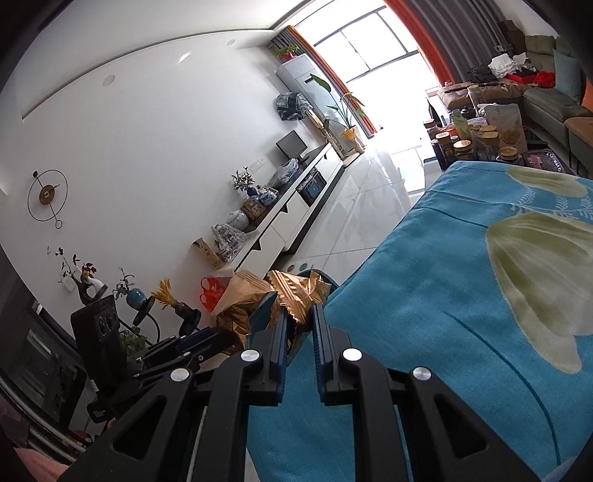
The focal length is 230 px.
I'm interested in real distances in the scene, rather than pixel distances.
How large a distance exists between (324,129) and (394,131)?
1087 millimetres

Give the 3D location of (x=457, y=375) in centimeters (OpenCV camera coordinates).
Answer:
(10.6, 7.9, 10.9)

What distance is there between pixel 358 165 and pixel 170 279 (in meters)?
2.403

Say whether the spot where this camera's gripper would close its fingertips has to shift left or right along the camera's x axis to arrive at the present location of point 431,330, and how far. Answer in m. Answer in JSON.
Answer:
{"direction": "right", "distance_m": 0.101}

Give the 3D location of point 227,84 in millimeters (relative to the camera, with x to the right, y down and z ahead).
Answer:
(-837, -2032, 2016)

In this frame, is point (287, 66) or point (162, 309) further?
point (287, 66)

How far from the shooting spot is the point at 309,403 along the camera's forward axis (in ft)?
0.533

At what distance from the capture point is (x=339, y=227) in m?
1.842

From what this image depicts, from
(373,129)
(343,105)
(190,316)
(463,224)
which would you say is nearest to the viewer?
(463,224)

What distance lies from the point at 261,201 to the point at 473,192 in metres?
1.894

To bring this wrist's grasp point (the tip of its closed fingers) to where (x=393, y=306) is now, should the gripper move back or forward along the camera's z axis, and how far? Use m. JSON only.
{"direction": "forward", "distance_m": 0.057}

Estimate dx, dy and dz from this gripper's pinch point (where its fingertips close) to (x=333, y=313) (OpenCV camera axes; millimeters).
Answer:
(33, 20, 93)

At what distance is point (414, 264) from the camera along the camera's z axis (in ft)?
0.660

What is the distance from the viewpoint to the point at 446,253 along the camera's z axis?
184 mm

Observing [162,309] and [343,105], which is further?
[343,105]

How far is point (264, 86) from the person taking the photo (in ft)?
7.858

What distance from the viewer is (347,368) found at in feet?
0.240

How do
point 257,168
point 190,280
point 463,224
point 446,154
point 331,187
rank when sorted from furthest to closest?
point 331,187, point 257,168, point 190,280, point 446,154, point 463,224

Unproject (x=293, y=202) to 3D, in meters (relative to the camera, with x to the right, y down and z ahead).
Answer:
(-0.047, -0.486, 2.009)

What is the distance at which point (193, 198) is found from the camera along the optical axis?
1731 mm

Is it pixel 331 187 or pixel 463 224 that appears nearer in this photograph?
pixel 463 224

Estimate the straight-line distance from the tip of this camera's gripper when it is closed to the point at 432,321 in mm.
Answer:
107

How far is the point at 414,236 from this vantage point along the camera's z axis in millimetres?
225

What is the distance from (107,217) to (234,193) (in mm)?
1168

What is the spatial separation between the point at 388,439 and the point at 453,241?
0.668ft

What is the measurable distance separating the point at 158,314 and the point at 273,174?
178.0cm

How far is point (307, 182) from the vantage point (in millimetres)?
2150
